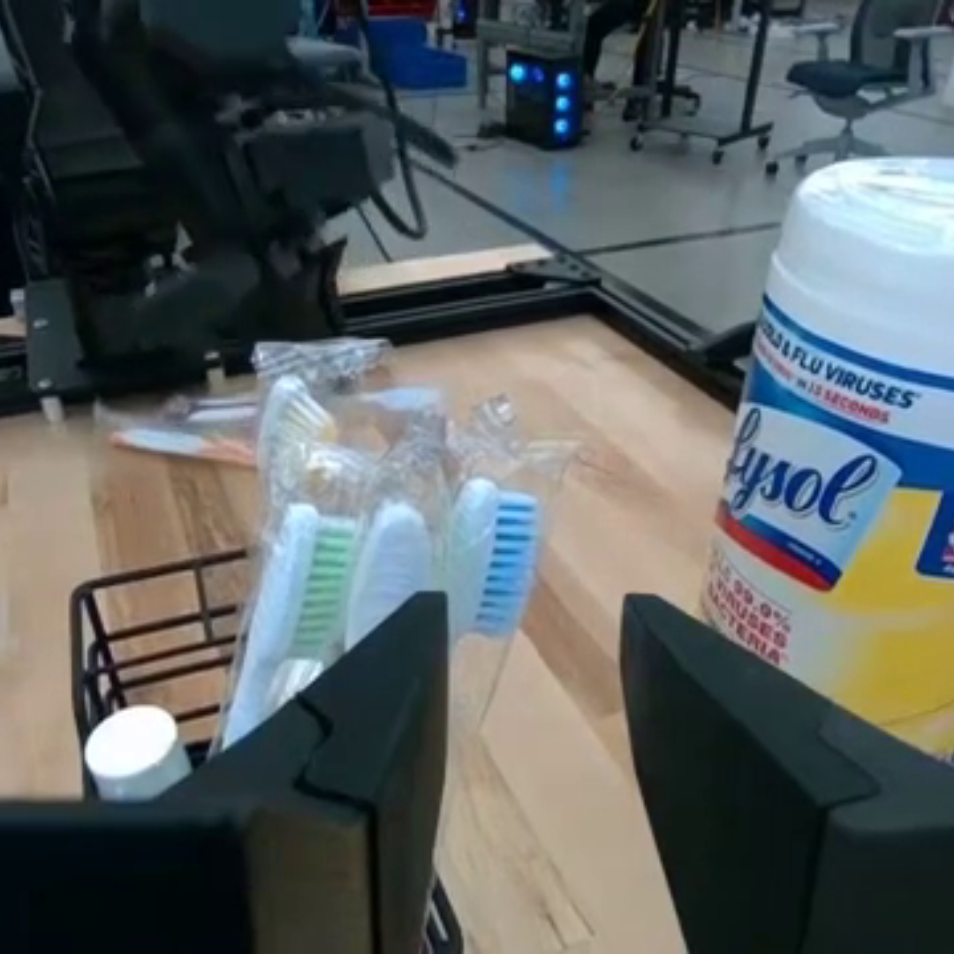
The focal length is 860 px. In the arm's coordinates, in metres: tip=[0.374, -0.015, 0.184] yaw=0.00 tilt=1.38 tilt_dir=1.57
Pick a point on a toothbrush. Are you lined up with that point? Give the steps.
Toothbrush: at (390, 568)
Going straight down, the gripper lands: below the image
Gap right in the image ≈ -0.021 m
Gap up in the image ≈ 0.033 m
Image right, in the arm's axes = (cos(yaw), sin(yaw)) = (cos(0.00), sin(0.00)) = (1.000, 0.000)
Image up, in the arm's axes = (-sin(yaw), cos(yaw)) = (0.000, 1.000)
Move = gap right × image right + gap up × image up = -0.021 × (1.000, 0.000) + 0.033 × (0.000, 1.000) = (-0.021, 0.033) m
New position = tip + move = (0.374, -0.015) + (-0.021, 0.033) = (0.353, 0.018) m
Distance to move = √((-0.021)² + 0.033²) = 0.039 m
Lined up (within 0.02 m)? 0.039 ≥ 0.02, so no
